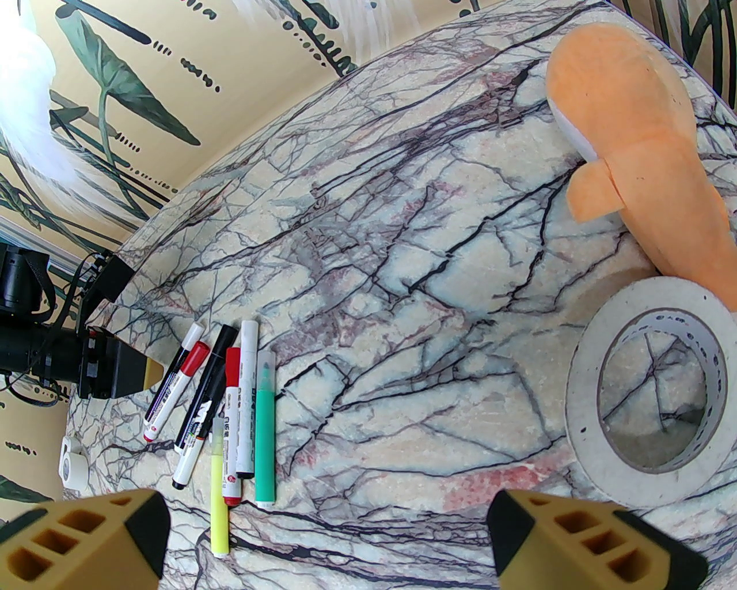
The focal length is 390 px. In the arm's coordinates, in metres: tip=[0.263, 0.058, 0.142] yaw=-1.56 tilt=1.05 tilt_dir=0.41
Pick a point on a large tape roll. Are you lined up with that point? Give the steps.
Large tape roll: pixel (581, 414)
Going straight down, the gripper lands at: (480, 470)
Gap right in the picture: about 0.064 m
Gap up in the picture: about 0.018 m
Picture right, in the arm's axes = (cos(yaw), sin(yaw)) = (cos(-1.56), sin(-1.56)) = (0.011, -1.000)
Picture up, in the arm's axes = (-sin(yaw), cos(yaw)) = (1.000, 0.011)
Move = gap right * picture right + gap up * picture up = 0.064 * (0.011, -1.000) + 0.018 * (1.000, 0.011) = (0.019, -0.064) m
Goal = tip + move = (0.263, 0.058) + (0.019, -0.064) = (0.282, -0.006) m
Distance to move = sqrt(0.019^2 + (-0.064)^2) = 0.067 m
Lined up (within 0.02 m)? 0.067 >= 0.02, so no
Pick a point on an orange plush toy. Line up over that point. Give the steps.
Orange plush toy: pixel (638, 132)
Going straight down, the gripper lands at: (480, 470)
Gap right in the picture: about 0.143 m
Gap up in the picture: about 0.142 m
Picture right, in the arm's axes = (cos(yaw), sin(yaw)) = (cos(-1.56), sin(-1.56)) = (0.011, -1.000)
Picture up, in the arm's axes = (-sin(yaw), cos(yaw)) = (1.000, 0.011)
Move = gap right * picture right + gap up * picture up = 0.143 * (0.011, -1.000) + 0.142 * (1.000, 0.011) = (0.144, -0.141) m
Goal = tip + move = (0.263, 0.058) + (0.144, -0.141) = (0.407, -0.083) m
Distance to move = sqrt(0.144^2 + (-0.141)^2) = 0.202 m
Lined up to begin with (within 0.02 m)? 0.202 >= 0.02, so no
